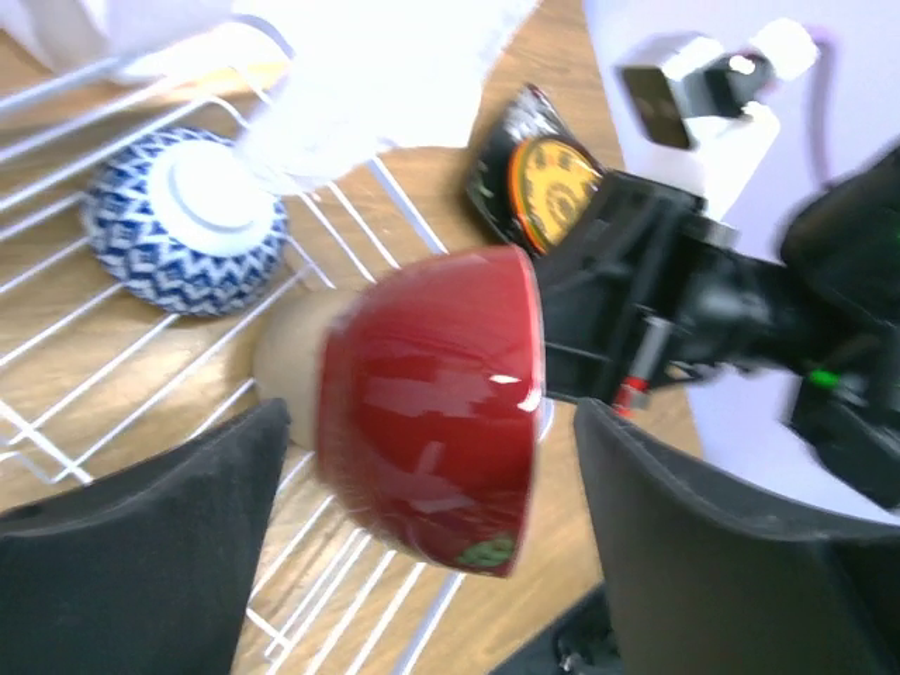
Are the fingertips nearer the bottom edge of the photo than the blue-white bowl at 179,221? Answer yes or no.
yes
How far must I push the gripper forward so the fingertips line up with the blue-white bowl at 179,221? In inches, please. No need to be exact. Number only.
6
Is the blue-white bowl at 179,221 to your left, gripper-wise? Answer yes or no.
yes
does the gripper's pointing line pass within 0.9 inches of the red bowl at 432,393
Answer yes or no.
yes
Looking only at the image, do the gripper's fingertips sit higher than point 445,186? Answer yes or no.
no
